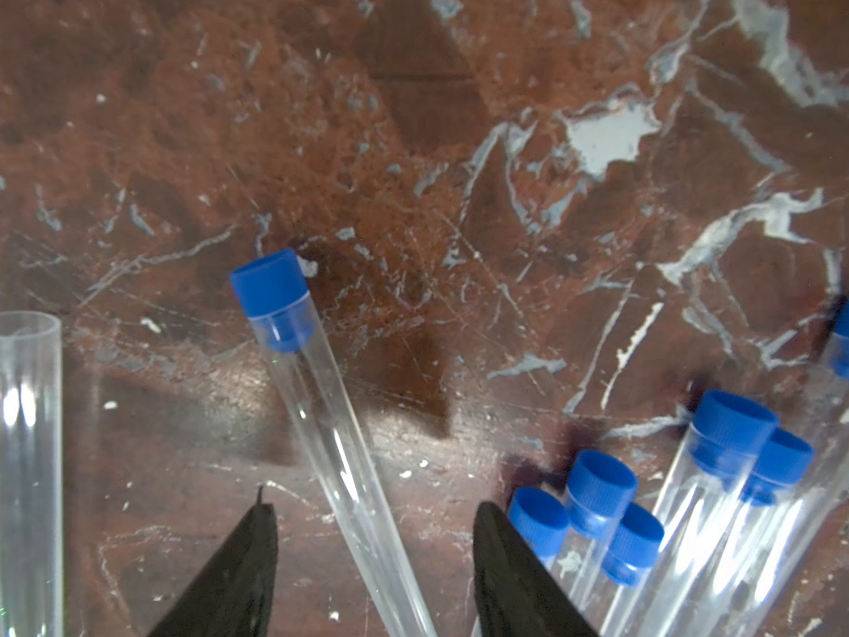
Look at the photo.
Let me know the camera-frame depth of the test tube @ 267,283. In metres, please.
approx. 0.082 metres
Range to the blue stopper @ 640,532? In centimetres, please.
approx. 11.1 centimetres
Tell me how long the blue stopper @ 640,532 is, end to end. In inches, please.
approx. 0.9 inches
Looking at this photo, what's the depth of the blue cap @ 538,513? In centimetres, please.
approx. 10.9 centimetres
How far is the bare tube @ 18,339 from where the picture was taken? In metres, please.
approx. 0.093 metres
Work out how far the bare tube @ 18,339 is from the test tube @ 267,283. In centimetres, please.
approx. 6.7 centimetres
